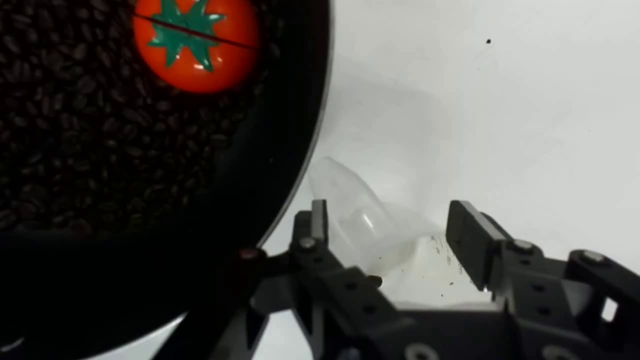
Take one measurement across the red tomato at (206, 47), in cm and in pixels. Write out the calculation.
True size: about 5.8 cm
Edge pixels: (137, 47), (260, 47)
Size in pixels = 260 - 137 = 123 px
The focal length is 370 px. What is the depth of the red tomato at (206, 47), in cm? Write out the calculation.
Distance from the camera = focal length * true size / size in pixels = 370 * 5.8 / 123 = 17.4 cm
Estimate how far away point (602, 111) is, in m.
0.26
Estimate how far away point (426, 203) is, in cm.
26.7
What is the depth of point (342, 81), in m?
0.23
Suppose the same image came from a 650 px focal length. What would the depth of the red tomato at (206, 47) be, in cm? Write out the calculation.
Distance from the camera = focal length * true size / size in pixels = 650 * 5.8 / 123 = 30.7 cm
